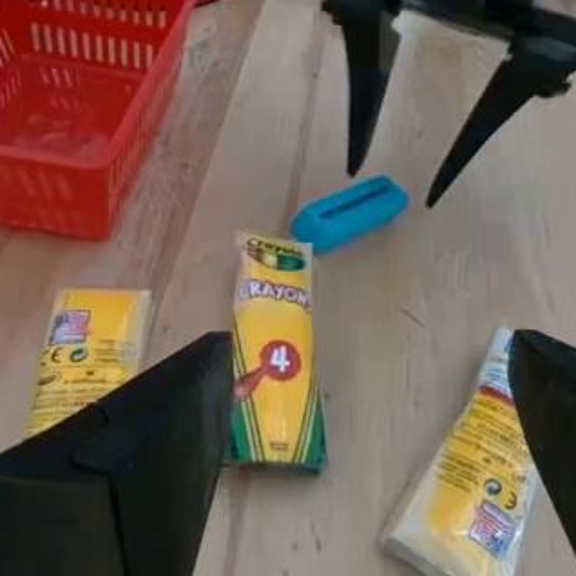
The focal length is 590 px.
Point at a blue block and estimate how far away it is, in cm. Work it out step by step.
Position in the image: (357, 211)
Endpoints: (339, 192), (360, 236)
Span in pixels = sqrt((360 - 339)^2 + (236 - 192)^2) = 49 px
Real span ≈ 2.4 cm
Depth = focal length * real span / span in pixels = 590 * 2.4 / 49 = 28.9 cm
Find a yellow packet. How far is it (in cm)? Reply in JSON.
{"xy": [96, 337], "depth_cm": 20.0}
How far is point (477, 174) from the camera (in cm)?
32.3
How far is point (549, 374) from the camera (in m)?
0.09
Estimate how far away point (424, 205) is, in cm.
30.1
